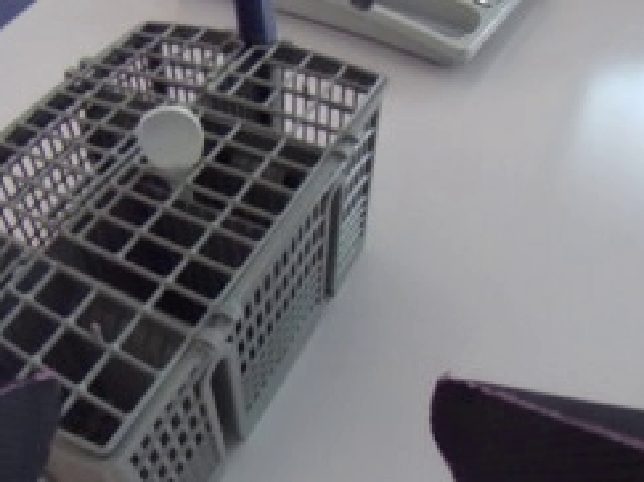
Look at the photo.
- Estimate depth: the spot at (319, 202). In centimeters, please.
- Around 24.3 cm
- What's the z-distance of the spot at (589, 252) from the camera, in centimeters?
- Around 37.0 cm
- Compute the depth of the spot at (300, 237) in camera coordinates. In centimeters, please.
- Around 23.7 cm
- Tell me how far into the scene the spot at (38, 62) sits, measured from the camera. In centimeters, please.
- Around 50.9 cm
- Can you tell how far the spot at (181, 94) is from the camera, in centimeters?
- Around 27.2 cm
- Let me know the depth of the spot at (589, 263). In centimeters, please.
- Around 36.5 cm
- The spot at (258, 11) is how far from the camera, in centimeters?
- Around 25.8 cm
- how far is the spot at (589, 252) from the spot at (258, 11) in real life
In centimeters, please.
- Around 25.8 cm
